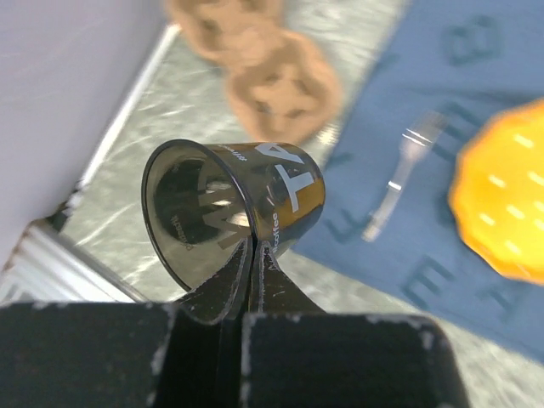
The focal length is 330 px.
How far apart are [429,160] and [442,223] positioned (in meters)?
0.077

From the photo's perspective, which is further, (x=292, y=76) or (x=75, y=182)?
(x=75, y=182)

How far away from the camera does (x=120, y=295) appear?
463mm

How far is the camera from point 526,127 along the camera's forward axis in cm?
36.1

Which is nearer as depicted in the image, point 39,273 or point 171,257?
point 171,257

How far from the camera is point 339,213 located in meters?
0.402

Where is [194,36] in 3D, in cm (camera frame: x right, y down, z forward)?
(-7.9, -17.5, 34.0)

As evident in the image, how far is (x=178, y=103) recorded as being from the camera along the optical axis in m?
0.417

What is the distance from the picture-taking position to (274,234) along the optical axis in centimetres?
16.3

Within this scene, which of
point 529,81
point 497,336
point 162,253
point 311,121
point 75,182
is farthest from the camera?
point 75,182

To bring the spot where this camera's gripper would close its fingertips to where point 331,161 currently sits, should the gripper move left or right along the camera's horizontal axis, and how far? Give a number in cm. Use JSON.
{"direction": "right", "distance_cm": 7.8}

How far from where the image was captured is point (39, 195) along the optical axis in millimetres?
441

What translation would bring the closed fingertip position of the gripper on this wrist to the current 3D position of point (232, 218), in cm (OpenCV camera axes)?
(-1.9, -1.0, 6.4)

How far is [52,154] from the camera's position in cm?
40.9

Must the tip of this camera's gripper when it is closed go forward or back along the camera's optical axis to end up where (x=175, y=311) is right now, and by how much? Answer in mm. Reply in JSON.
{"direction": "back", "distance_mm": 113}

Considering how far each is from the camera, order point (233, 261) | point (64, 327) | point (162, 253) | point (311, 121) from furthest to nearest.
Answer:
point (311, 121) > point (162, 253) > point (233, 261) > point (64, 327)

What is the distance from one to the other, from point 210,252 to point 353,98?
27.4 centimetres

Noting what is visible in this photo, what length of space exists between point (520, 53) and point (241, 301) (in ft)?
1.427

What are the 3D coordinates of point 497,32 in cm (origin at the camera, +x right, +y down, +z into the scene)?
(24.6, -18.8, 35.7)

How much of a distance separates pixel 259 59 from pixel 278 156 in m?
0.195

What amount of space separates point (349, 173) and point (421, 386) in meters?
0.378

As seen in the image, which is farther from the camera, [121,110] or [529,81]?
[121,110]

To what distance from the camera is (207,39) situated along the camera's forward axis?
0.344 meters

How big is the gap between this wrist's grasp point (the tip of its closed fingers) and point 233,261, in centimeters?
3.8

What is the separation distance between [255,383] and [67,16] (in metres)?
0.392

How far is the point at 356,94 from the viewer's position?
0.384 metres

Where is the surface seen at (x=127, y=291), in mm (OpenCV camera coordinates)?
(-201, 119, 463)
